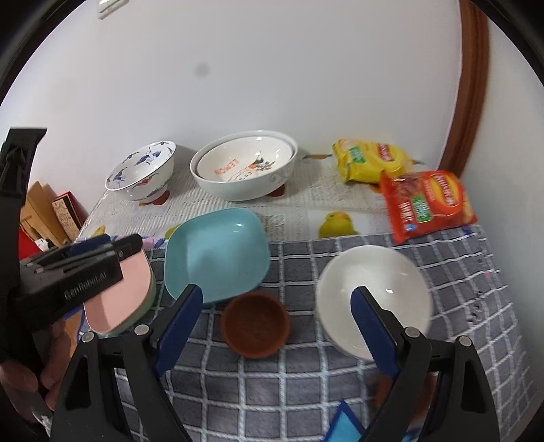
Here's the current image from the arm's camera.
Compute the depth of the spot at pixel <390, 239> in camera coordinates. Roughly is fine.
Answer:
Close to 28 centimetres.
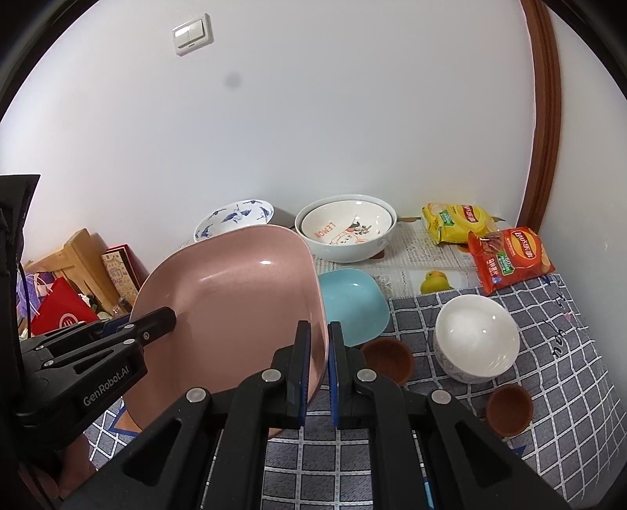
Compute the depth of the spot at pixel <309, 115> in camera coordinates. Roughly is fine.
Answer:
Close to 42 centimetres.
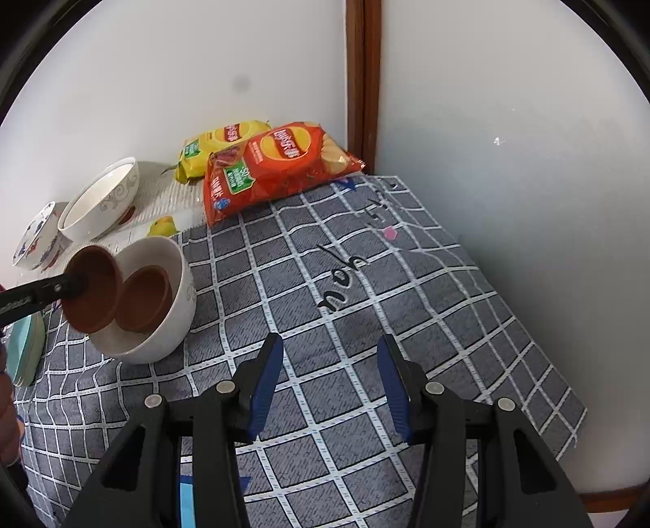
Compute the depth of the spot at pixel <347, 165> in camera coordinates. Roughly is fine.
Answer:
Close to 30 centimetres.
